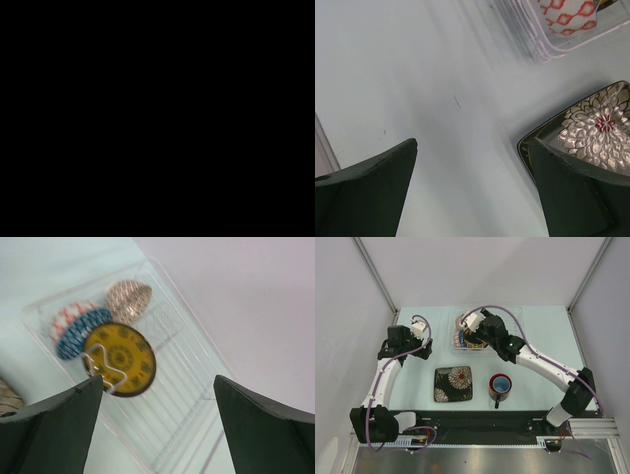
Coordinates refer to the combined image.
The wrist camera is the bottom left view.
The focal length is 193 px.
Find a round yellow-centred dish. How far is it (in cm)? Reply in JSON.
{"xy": [120, 360], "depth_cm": 34.3}
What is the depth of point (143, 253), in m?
0.563
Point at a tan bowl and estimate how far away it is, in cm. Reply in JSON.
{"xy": [129, 297], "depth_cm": 36.2}
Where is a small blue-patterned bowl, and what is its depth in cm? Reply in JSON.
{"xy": [79, 334], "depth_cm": 30.0}
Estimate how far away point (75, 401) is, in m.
0.101
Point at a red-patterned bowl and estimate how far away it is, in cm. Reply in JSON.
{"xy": [64, 316], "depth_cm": 27.9}
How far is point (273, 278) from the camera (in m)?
0.405
